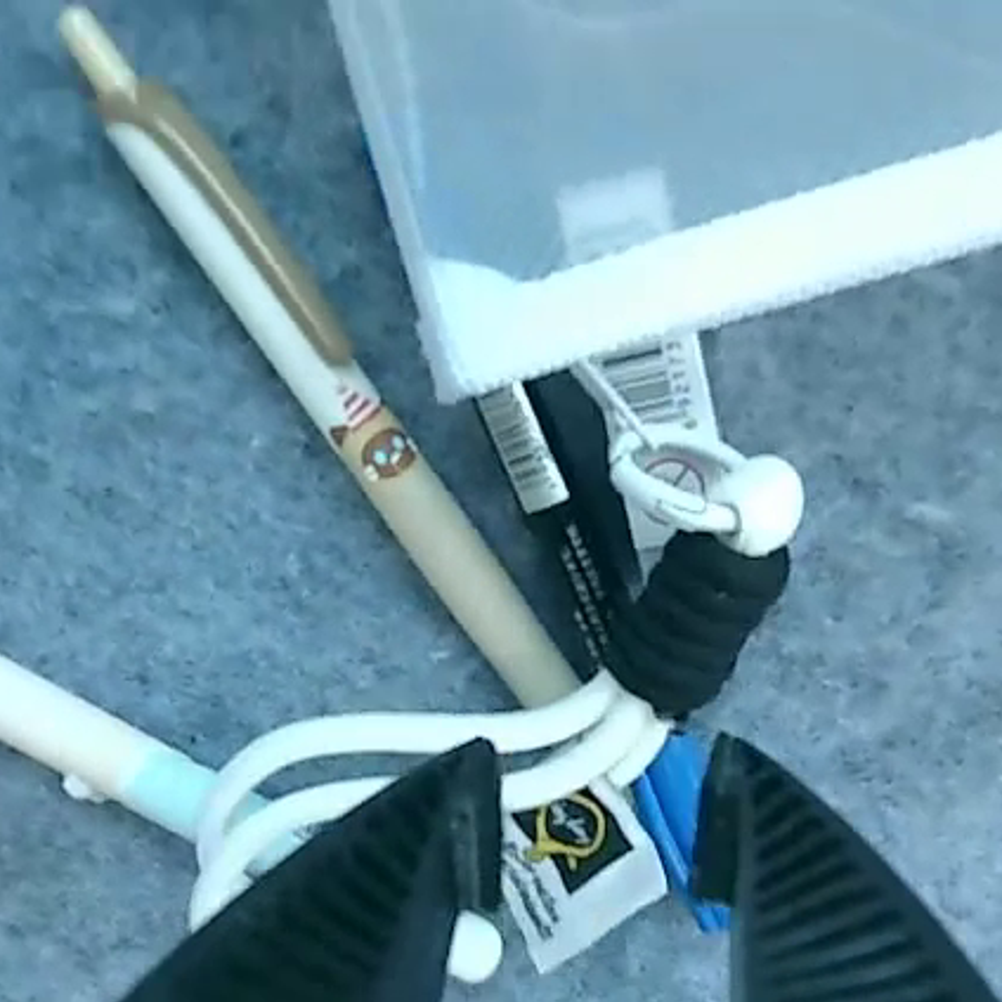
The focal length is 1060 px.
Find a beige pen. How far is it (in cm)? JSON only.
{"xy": [180, 166], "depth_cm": 15.5}
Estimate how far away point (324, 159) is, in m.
0.16
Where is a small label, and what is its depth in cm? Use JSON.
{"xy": [584, 873], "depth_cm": 17.9}
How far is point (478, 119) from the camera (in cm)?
15.6
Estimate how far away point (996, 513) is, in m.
0.17
